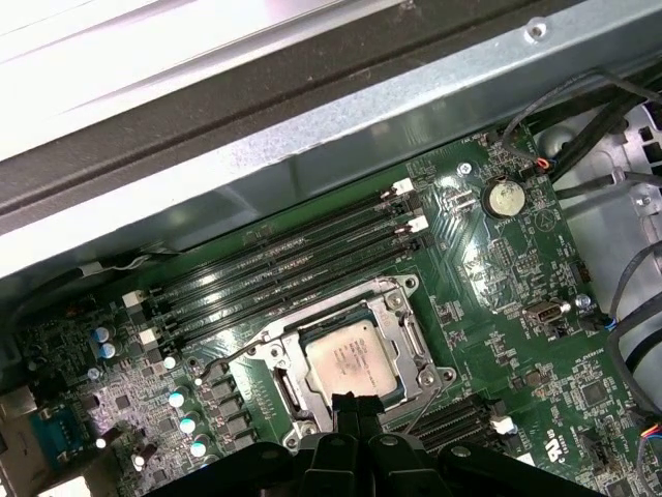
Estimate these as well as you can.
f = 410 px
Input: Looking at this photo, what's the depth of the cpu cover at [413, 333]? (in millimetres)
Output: I'd estimate 220 millimetres.
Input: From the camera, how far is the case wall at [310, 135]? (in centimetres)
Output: Estimated at 7.5 centimetres.
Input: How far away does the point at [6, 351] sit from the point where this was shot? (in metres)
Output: Roughly 0.177 metres from the viewpoint.
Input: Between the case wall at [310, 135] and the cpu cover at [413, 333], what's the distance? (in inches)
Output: About 6.5 inches apart.
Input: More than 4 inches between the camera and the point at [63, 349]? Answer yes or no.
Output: yes
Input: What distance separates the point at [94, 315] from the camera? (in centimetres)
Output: The camera is 21.9 centimetres from the point at [94, 315].
